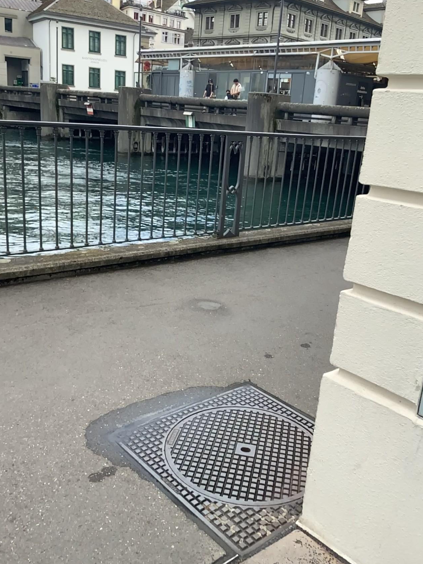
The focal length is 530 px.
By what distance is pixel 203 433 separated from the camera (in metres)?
2.28

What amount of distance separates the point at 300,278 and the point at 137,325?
5.72ft

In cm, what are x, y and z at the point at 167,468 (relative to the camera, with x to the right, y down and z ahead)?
(-17, 71, 204)

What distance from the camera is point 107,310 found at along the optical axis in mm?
3507

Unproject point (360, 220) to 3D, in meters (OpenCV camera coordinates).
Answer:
(0.41, -0.17, 1.47)

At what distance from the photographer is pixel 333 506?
169cm

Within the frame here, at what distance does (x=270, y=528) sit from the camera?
5.78ft

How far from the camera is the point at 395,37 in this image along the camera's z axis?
1.33 metres

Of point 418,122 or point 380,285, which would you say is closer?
point 418,122

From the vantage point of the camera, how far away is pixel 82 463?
2.04m

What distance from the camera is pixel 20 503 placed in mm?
1806

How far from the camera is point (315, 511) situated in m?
1.74

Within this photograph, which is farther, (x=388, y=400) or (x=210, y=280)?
(x=210, y=280)

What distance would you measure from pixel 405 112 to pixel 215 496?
1.39 m

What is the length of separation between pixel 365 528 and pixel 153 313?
85.8 inches

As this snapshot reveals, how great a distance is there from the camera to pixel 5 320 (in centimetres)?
323

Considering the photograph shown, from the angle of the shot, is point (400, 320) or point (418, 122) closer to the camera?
point (418, 122)

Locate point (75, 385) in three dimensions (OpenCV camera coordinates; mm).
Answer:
(-657, 500, 2575)

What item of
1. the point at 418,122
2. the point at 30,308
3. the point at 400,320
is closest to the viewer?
the point at 418,122

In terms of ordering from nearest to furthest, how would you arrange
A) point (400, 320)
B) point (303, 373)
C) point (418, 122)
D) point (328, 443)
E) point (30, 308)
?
point (418, 122), point (400, 320), point (328, 443), point (303, 373), point (30, 308)

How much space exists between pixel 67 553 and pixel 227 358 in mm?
1537

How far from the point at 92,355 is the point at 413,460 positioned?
1.87m

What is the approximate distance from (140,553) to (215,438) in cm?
68
